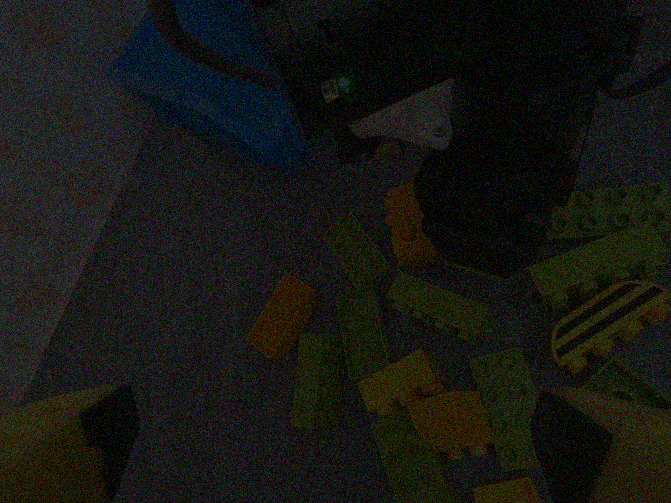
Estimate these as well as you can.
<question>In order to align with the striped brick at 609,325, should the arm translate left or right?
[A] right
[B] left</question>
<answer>A</answer>
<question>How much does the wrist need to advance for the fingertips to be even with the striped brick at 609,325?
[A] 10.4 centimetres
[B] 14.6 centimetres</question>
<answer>A</answer>
